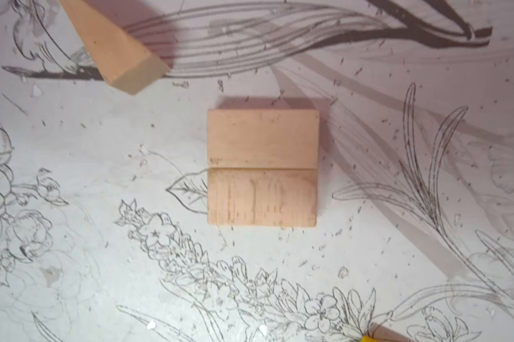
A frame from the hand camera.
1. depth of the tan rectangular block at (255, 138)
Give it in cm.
17.3 centimetres
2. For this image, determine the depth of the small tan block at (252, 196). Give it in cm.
17.6 centimetres
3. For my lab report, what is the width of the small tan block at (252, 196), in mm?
28 millimetres
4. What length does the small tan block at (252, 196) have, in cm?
5.9 centimetres
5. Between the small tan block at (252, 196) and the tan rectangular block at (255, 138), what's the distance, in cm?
2.9 centimetres
